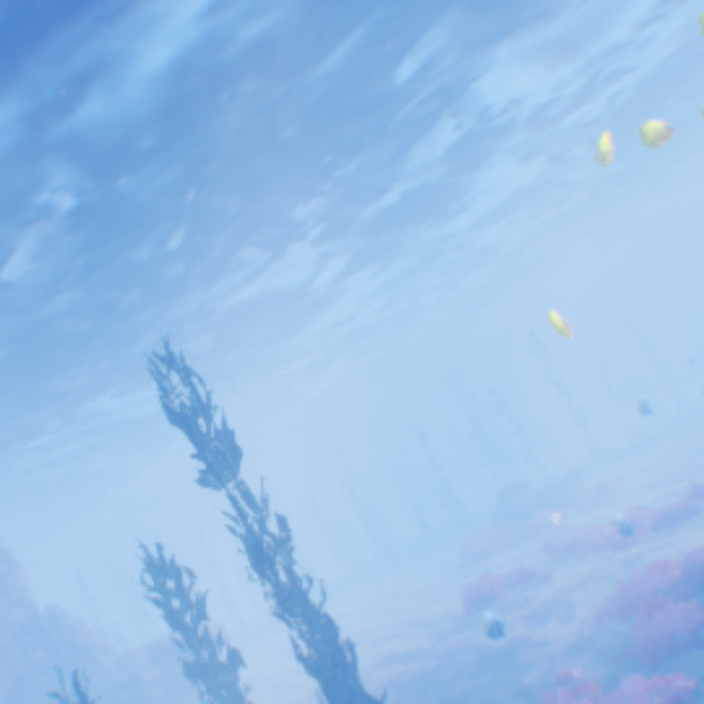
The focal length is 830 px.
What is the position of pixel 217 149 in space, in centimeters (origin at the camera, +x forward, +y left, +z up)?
(1987, 328, 454)

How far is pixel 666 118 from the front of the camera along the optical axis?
41.2 metres

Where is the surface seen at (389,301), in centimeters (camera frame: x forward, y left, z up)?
(4605, -157, 237)

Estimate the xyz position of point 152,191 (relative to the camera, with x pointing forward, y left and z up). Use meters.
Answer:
(19.84, 4.84, 3.67)

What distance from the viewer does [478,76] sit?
24.7 metres

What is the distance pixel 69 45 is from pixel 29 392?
1680 cm

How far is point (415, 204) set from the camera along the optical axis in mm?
32461

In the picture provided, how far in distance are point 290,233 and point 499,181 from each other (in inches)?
447

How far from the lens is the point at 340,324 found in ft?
147

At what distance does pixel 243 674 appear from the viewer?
106ft

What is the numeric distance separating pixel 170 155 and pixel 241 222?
19.4ft

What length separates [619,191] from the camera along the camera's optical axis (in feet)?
169

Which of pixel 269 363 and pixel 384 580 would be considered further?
pixel 269 363

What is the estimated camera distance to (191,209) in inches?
865

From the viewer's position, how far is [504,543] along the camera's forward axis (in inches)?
1260

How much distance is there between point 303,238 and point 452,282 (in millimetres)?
22801

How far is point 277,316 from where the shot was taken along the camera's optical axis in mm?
36546

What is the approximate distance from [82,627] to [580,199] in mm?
33785

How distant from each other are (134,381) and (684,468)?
67.7ft
